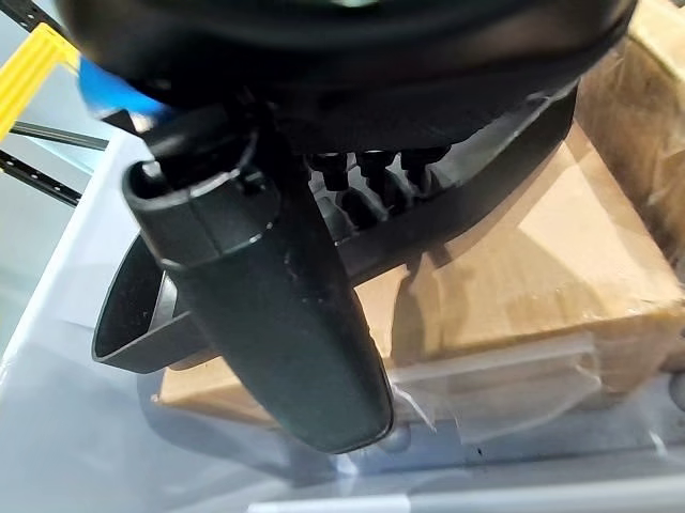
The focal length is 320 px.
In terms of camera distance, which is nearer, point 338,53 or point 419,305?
point 338,53

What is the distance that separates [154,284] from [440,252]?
19.8 cm

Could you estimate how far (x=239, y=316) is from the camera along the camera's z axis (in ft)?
0.179

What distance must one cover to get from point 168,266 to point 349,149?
0.040 metres

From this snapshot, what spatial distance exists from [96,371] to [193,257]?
254mm

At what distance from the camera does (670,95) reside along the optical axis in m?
0.108

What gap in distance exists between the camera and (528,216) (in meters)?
0.134

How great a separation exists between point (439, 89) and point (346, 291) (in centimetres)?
3.7

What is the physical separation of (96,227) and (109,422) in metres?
0.158

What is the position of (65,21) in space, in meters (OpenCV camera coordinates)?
(-0.036, -0.032, 0.041)

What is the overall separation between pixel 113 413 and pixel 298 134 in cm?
26.5

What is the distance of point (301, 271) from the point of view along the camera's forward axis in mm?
53

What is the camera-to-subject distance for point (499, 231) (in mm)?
138

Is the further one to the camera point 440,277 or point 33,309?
point 33,309

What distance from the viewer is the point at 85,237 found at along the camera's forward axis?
26.5cm

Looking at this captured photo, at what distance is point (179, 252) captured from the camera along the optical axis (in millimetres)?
49

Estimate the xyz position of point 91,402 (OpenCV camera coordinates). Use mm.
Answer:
(-174, 96, 223)

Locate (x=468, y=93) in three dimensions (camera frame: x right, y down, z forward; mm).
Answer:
(20, -27, 51)

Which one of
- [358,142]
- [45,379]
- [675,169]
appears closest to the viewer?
[358,142]

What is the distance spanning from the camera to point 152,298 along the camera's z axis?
0.744 ft

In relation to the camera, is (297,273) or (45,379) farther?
(45,379)

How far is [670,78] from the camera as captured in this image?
0.348ft

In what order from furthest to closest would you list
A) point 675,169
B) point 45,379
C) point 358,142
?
1. point 45,379
2. point 675,169
3. point 358,142
